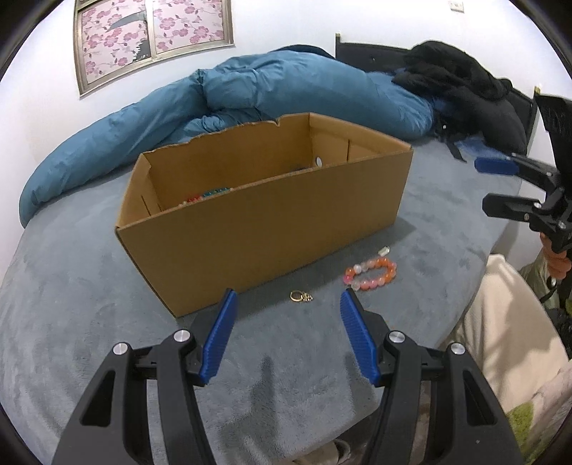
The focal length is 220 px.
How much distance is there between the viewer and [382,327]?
8.0cm

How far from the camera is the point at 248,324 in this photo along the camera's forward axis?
180 millimetres

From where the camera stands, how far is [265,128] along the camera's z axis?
12.30 inches

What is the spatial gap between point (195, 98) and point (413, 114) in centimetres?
66.4

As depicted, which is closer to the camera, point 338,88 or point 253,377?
point 253,377

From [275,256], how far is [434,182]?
1.246 ft

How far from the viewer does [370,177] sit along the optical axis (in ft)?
0.618

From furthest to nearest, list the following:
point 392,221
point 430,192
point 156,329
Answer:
point 430,192 → point 392,221 → point 156,329

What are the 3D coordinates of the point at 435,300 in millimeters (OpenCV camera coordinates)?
(155, 64, 185)

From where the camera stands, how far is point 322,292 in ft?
0.670

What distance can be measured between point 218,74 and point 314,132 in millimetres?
406

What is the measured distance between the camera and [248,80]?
17.16 inches

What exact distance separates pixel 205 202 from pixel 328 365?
0.149 metres

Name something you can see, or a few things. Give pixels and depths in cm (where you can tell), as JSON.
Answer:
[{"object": "open cardboard box", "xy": [265, 228], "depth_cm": 16.5}, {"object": "small gold ring charm", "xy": [299, 295]}, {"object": "small silver clasp", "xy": [384, 250], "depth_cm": 23.9}, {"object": "orange-pink bead bracelet", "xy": [372, 275]}]

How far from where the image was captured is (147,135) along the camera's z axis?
1.572ft

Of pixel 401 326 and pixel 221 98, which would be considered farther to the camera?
pixel 221 98

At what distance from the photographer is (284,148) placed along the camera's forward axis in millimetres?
346

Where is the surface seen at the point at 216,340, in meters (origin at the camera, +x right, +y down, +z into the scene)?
(-0.028, 0.040, 0.078)
